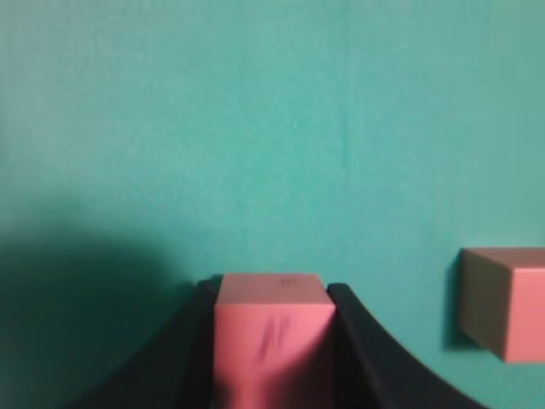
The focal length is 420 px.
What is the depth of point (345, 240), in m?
0.150
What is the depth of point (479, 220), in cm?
15.2
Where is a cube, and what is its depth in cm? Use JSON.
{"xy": [504, 302], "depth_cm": 13.1}
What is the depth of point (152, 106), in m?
0.141
